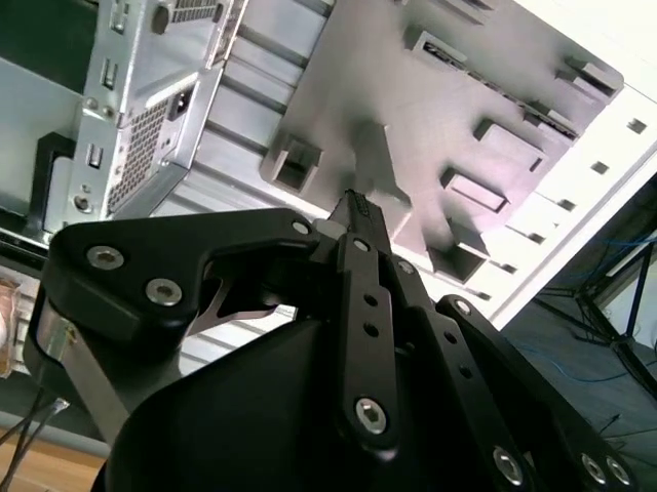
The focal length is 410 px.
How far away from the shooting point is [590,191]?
352mm

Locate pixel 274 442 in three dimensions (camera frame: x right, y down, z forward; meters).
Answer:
(-0.008, 0.030, 0.062)

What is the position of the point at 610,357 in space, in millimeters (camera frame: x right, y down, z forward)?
(1129, 458, 1604)

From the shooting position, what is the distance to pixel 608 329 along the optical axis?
1.14m

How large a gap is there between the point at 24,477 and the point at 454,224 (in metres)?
1.05

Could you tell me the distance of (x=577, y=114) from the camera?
312 mm

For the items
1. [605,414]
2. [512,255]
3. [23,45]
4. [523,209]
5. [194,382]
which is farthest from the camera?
[605,414]

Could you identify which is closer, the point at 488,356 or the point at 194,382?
the point at 194,382

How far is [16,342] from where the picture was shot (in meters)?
0.49

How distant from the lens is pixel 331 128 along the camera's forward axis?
328mm

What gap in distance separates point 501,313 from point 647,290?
114.7 cm

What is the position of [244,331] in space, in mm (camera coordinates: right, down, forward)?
(-93, 101, 460)

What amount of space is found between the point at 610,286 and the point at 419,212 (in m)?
1.22

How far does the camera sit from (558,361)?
161.7cm

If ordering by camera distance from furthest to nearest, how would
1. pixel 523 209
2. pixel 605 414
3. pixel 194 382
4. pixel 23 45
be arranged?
1. pixel 605 414
2. pixel 523 209
3. pixel 23 45
4. pixel 194 382

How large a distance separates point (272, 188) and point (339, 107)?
94 mm

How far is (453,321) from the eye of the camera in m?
0.11

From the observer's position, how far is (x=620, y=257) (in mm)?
1211

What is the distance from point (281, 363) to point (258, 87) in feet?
0.94

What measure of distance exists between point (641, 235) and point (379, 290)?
1.50 metres

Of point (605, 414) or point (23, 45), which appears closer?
point (23, 45)

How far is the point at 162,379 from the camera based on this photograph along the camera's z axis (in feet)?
0.24
